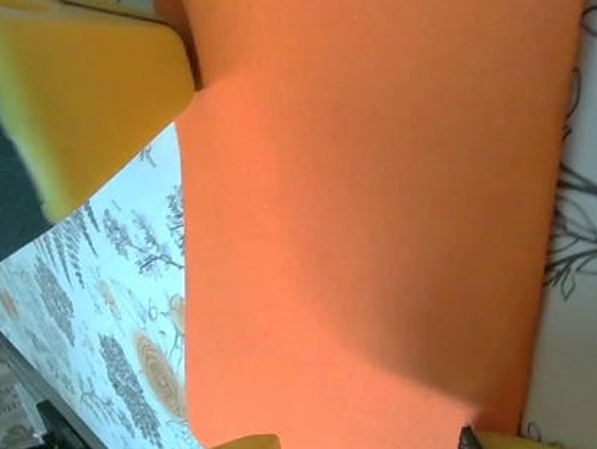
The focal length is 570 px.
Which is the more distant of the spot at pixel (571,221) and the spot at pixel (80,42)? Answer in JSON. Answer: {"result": "spot at pixel (80,42)"}
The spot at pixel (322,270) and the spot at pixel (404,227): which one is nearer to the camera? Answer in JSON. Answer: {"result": "spot at pixel (404,227)"}
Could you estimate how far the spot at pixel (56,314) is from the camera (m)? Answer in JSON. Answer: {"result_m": 0.350}
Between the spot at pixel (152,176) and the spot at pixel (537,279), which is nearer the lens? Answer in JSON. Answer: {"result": "spot at pixel (537,279)"}
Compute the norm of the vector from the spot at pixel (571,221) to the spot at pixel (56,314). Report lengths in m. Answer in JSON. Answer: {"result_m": 0.339}
